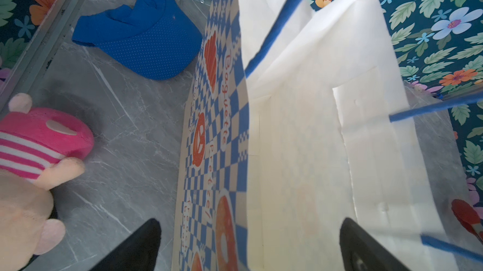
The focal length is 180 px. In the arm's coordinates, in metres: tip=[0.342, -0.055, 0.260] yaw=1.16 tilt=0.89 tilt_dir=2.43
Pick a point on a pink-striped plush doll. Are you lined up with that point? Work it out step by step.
Pink-striped plush doll: at (46, 140)
Spot straight below the gripper: (200, 210)
Error right in the image ~ -0.189 m
Error up in the image ~ 0.078 m
Image right, in the arm's axes = (cos(yaw), sin(yaw)) = (cos(1.16), sin(1.16)) = (0.399, 0.917)
Image up, in the arm's axes = (-sin(yaw), cos(yaw)) = (-0.917, 0.399)
Move = error right * image right + error up * image up = -0.189 * (0.399, 0.917) + 0.078 * (-0.917, 0.399) = (-0.147, -0.142) m
New position = tip + move = (0.342, -0.055) + (-0.147, -0.142) = (0.195, -0.197) m
Distance to move = sqrt((-0.147)**2 + (-0.142)**2) = 0.204 m
Lined up (within 0.02 m)? 0.204 >= 0.02, so no
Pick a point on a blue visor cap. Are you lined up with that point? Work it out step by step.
Blue visor cap: at (148, 36)
Spot straight below the gripper: (200, 210)
Error right in the image ~ -0.117 m
Error up in the image ~ 0.268 m
Image right, in the arm's axes = (cos(yaw), sin(yaw)) = (cos(1.16), sin(1.16)) = (0.399, 0.917)
Image up, in the arm's axes = (-sin(yaw), cos(yaw)) = (-0.917, 0.399)
Move = error right * image right + error up * image up = -0.117 * (0.399, 0.917) + 0.268 * (-0.917, 0.399) = (-0.292, 0.000) m
New position = tip + move = (0.342, -0.055) + (-0.292, 0.000) = (0.050, -0.055) m
Distance to move = sqrt((-0.292)**2 + 0.000**2) = 0.292 m
Lined up (within 0.02 m)? 0.292 >= 0.02, so no
